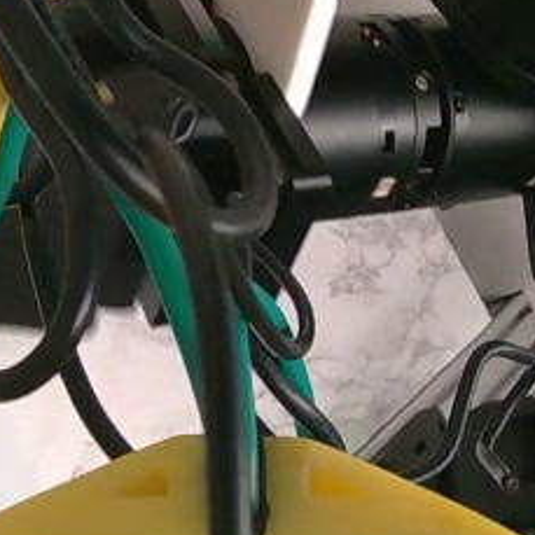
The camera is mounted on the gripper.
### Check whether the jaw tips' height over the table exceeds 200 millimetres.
yes

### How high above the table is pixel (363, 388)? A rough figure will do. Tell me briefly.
Measured up from the table, pixel (363, 388) is at 0 millimetres.

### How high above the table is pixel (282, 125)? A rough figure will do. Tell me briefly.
Measured up from the table, pixel (282, 125) is at 304 millimetres.

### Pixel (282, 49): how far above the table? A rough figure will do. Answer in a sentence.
Relative to the table, the height of pixel (282, 49) is 308 millimetres.

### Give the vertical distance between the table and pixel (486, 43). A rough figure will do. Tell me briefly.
Pixel (486, 43) is 327 millimetres above the table.

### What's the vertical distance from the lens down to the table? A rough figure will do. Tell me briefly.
The camera is 421 millimetres above the table.

